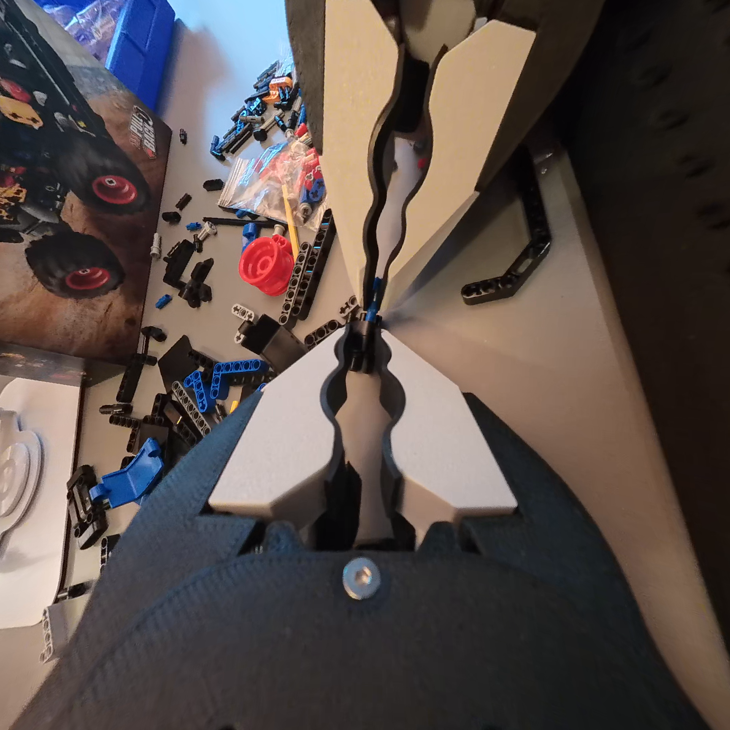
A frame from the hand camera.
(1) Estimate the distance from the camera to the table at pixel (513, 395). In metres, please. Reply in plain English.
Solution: 0.129 m.
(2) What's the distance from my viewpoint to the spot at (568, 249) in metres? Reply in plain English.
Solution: Somewhere near 0.134 m.
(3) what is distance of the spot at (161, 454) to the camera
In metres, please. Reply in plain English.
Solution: Somewhere near 0.199 m.
